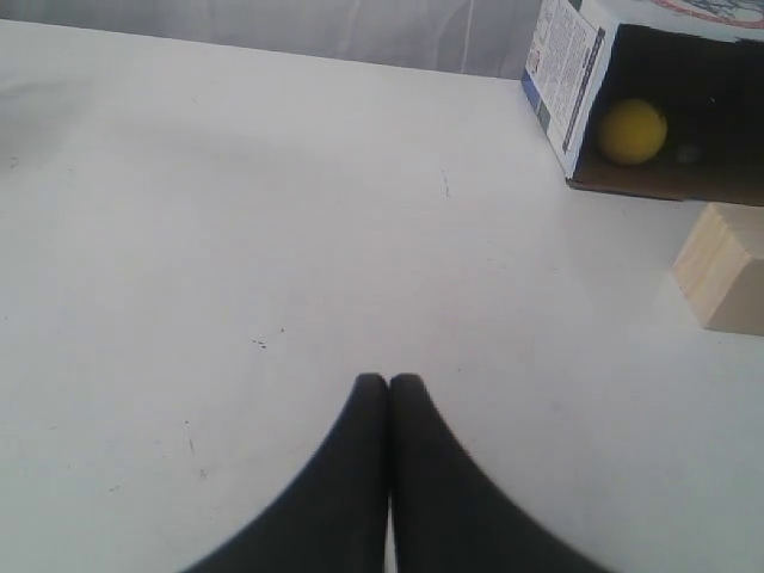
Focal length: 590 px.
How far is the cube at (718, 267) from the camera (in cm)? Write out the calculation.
Actual size: about 8.0 cm
Opposite edges: (718, 204), (718, 331)
Size in the image = 331 - 204 = 127 px
Depth = focal length * actual size / size in the image = 590 * 8.0 / 127 = 37.2 cm
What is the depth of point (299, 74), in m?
0.63
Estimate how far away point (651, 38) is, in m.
0.42
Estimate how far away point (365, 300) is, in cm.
35.7
